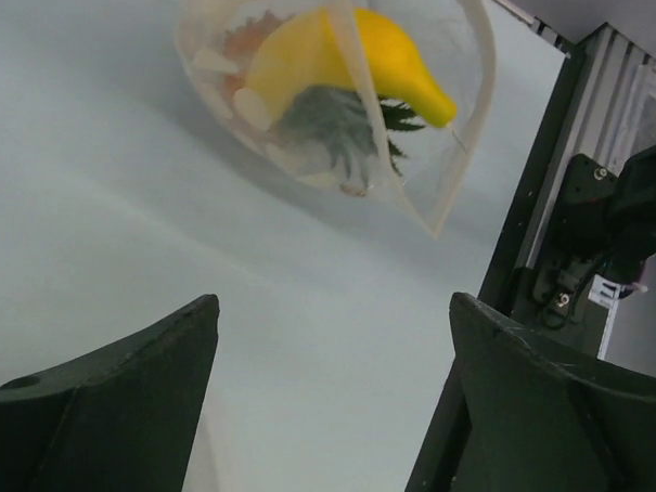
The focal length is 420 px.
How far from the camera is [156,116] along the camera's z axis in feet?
1.25

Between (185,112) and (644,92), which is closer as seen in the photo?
(185,112)

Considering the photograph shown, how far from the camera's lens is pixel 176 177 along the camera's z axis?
37.6 centimetres

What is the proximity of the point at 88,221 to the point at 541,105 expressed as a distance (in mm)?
514

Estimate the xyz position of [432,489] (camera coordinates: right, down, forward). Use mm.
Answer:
(97, 228, 387)

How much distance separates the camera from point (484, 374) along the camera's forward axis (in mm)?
113

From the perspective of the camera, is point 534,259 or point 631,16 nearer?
point 534,259

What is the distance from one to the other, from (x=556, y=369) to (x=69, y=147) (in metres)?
0.40

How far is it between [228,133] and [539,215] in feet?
1.16

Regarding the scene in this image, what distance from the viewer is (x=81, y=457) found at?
7.0cm

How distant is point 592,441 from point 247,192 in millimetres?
356

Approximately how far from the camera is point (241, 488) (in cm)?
34.4

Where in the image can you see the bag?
[444,152]

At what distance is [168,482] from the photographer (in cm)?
10.5

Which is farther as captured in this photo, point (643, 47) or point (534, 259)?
point (643, 47)

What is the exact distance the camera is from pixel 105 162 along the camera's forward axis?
0.36m

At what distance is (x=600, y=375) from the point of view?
75mm

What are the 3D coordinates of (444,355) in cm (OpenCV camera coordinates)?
(11.5, 10.8, 41.4)
